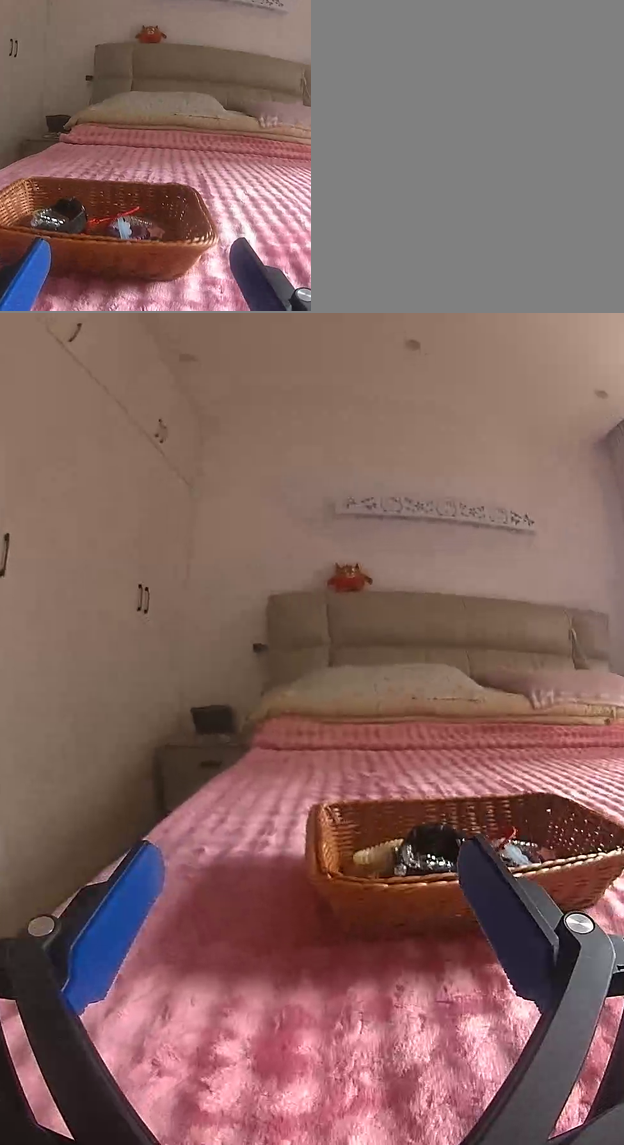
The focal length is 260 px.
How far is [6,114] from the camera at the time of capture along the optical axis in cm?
151.6

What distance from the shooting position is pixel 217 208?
1.525 ft

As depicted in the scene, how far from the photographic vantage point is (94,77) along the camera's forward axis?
1854 millimetres

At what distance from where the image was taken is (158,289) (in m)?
0.24

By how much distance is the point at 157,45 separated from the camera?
1778 millimetres

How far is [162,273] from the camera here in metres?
0.25

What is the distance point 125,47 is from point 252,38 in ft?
3.28

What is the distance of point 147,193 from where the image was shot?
398 mm

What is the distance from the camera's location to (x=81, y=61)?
192.8 centimetres

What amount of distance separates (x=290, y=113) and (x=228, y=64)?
65.2 cm

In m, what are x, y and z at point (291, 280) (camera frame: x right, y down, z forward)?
(0.169, 0.148, 0.255)

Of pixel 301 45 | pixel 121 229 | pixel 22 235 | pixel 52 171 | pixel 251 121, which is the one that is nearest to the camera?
pixel 22 235

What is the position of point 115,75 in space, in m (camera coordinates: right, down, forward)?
(-0.284, -0.585, 1.793)

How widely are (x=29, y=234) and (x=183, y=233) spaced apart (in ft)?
0.64

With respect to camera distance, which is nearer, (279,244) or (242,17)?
(279,244)

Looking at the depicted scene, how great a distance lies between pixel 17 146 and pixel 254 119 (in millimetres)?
1576

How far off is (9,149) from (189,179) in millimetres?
1447

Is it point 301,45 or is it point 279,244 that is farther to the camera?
point 301,45

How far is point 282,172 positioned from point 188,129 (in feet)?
1.87

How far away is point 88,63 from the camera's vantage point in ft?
6.32

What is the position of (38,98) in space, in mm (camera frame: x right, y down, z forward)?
(-955, -484, 1939)

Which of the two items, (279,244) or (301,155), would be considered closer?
(279,244)

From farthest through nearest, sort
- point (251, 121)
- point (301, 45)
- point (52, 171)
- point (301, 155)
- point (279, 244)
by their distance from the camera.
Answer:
point (301, 45) > point (251, 121) > point (301, 155) > point (52, 171) > point (279, 244)
